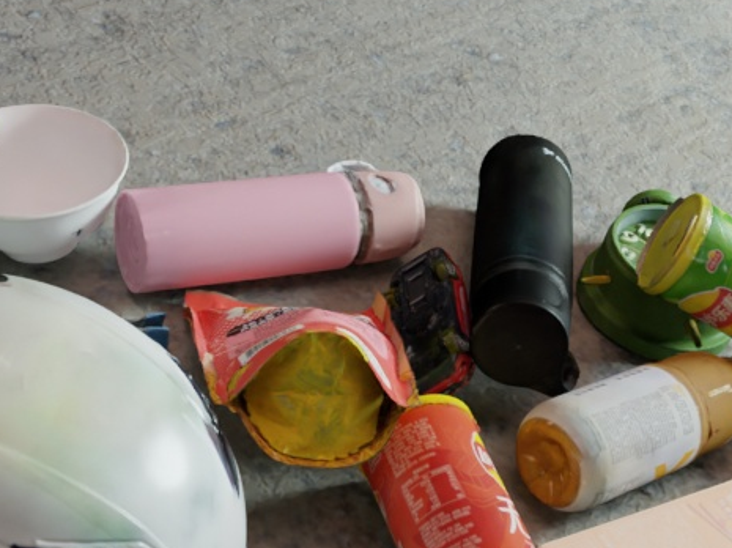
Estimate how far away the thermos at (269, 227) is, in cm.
94.4
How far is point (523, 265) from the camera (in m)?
0.918
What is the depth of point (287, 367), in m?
0.791
